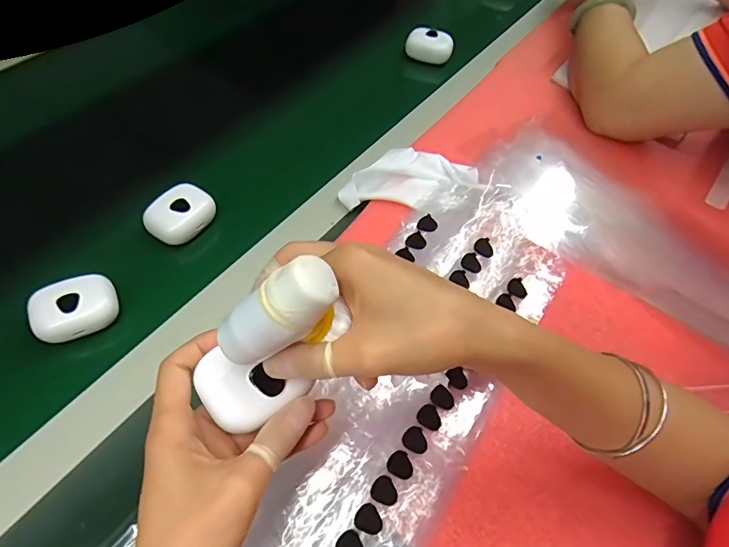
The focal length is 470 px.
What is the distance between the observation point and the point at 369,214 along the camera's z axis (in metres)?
0.43

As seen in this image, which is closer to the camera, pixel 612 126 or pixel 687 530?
pixel 687 530

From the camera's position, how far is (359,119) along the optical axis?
836 mm

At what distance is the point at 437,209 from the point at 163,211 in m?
0.24

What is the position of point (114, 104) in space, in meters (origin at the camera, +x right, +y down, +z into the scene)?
(-0.414, -0.280, 0.778)

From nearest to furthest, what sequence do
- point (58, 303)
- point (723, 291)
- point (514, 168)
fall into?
point (58, 303) → point (723, 291) → point (514, 168)

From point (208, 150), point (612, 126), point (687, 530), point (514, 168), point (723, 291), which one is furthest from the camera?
point (208, 150)

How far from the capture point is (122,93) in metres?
0.78

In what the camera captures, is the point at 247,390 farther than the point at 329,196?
No

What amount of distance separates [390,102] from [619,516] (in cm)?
67.2

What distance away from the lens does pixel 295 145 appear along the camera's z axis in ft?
2.94

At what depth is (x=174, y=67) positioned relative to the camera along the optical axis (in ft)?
2.68

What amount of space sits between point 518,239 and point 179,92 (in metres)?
0.70

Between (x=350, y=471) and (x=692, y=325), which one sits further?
(x=692, y=325)

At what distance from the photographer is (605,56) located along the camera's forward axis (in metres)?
0.53

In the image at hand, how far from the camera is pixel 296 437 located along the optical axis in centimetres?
22.6

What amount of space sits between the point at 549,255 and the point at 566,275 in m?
0.02

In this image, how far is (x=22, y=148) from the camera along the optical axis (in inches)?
26.08

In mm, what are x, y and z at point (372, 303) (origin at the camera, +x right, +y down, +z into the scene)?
(4, 13, 207)

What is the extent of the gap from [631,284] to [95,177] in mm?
787

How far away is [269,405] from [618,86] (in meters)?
0.53

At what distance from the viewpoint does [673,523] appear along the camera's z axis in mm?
307

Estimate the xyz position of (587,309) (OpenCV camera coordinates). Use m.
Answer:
(0.185, 0.030, 0.390)
